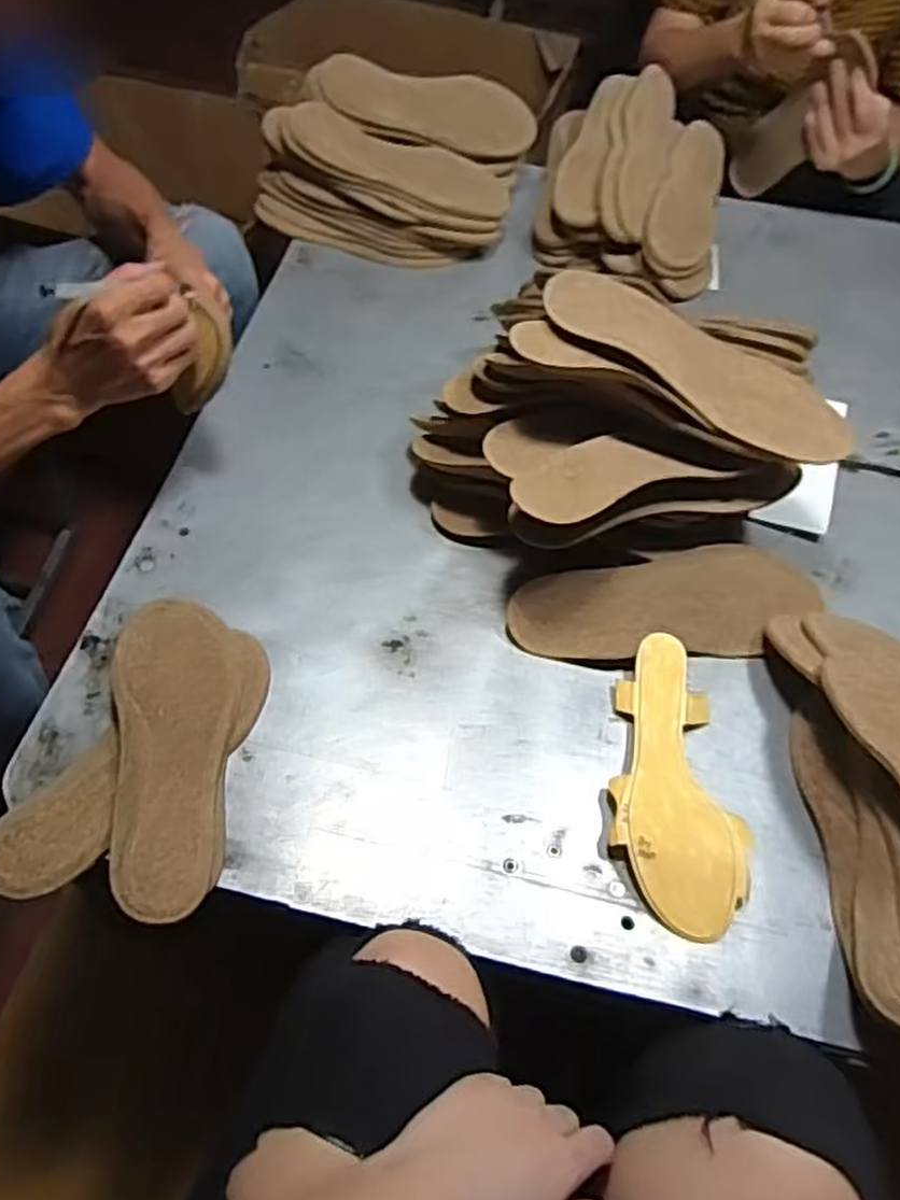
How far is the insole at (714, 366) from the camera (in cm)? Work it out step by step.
Edge pixels: (543, 290), (851, 451)
True span ~ 27.5 cm
Span in the image = sqrt((851 - 543)**2 + (451 - 290)**2) = 348 px
Focal length ~ 790 px
Distance = focal length * true span / span in the image = 790 * 27.5 / 348 = 62.4 cm
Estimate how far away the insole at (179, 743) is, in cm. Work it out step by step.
Edge pixels: (174, 601), (164, 924)
True span ~ 23.0 cm
Span in the image = sqrt((174 - 164)**2 + (924 - 601)**2) = 323 px
Distance = focal length * true span / span in the image = 790 * 23.0 / 323 = 56.3 cm
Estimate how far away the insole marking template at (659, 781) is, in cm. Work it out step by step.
Edge pixels: (637, 650), (729, 929)
True span ~ 21.6 cm
Span in the image = sqrt((729 - 637)**2 + (929 - 650)**2) = 294 px
Distance = focal length * true span / span in the image = 790 * 21.6 / 294 = 58.0 cm
